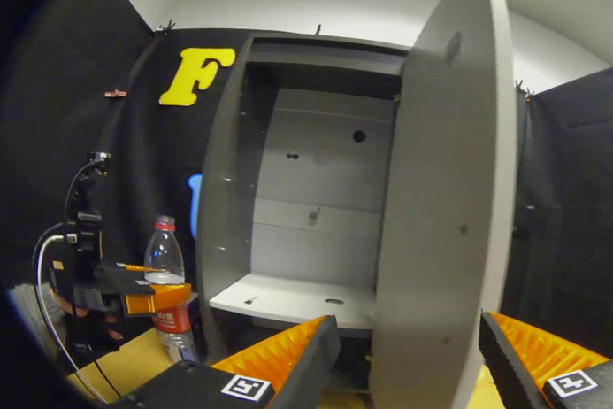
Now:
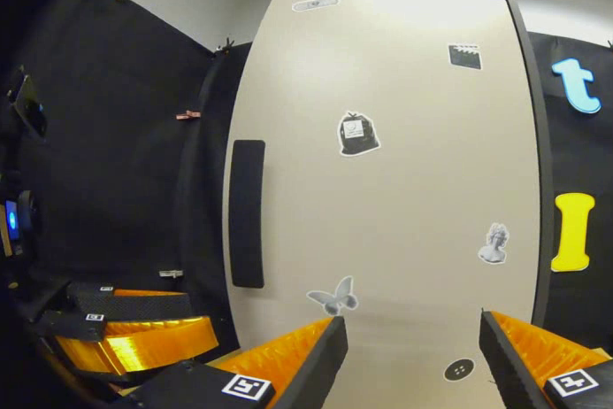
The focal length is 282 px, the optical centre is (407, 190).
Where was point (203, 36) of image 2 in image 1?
[149, 14]
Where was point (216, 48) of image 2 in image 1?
[157, 28]
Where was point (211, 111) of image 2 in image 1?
[136, 92]
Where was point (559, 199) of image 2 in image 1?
hidden
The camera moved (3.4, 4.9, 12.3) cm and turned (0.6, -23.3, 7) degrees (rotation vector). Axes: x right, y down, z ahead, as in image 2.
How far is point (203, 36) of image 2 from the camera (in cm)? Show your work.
Same point in image 1: (149, 14)
Lens distortion: too large to triangulate
Depth by eye ≈ 84.1 cm
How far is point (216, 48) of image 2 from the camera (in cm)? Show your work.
Same point in image 1: (157, 28)
Lens distortion: too large to triangulate
Depth by eye ≈ 92.0 cm
